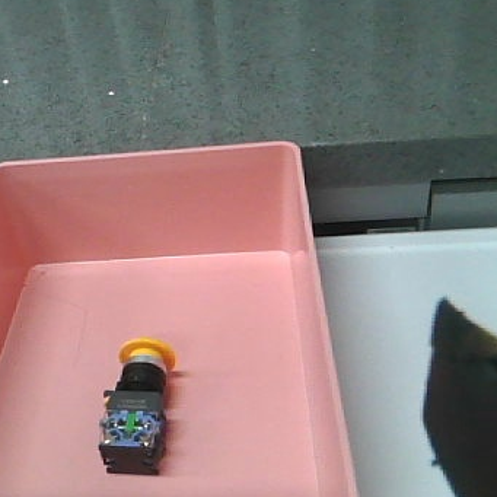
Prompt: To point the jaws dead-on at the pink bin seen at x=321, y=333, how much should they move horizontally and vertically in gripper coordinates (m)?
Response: 0.075 metres right, 0.136 metres down

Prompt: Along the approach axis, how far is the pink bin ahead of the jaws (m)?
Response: about 0.230 metres

